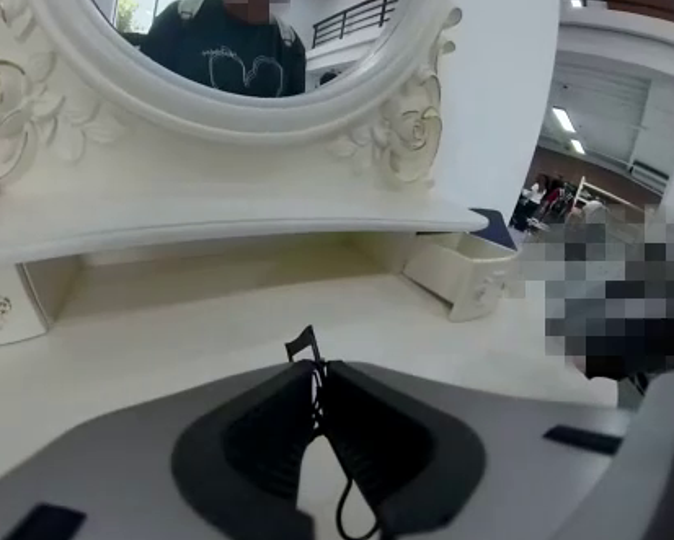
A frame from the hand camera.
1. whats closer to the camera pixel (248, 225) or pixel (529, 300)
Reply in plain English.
Measured from the camera, the closer of pixel (248, 225) and pixel (529, 300) is pixel (248, 225).
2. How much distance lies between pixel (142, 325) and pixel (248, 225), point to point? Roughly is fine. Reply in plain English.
Taking depth into account, pixel (142, 325) and pixel (248, 225) are 5 inches apart.
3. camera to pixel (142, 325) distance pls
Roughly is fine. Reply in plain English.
From the lens, pixel (142, 325) is about 7 inches away.
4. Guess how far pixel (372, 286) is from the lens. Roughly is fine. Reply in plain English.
The depth of pixel (372, 286) is 12 inches.
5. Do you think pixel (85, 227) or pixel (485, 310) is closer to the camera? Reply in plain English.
Checking pixel (85, 227) against pixel (485, 310), the one with less depth is pixel (85, 227).
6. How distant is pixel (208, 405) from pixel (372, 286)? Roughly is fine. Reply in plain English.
Going straight from pixel (372, 286) to pixel (208, 405) covers 11 inches.
